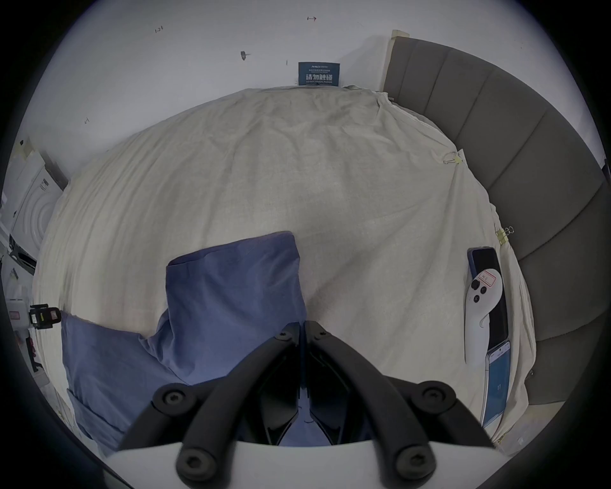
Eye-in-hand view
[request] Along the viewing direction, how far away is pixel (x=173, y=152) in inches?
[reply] 13.0
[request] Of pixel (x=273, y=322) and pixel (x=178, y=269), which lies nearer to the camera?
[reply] pixel (x=273, y=322)
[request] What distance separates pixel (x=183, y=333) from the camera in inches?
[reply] 6.3
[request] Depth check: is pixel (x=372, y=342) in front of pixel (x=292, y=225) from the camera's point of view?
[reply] yep
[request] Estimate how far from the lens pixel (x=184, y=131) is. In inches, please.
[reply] 15.3
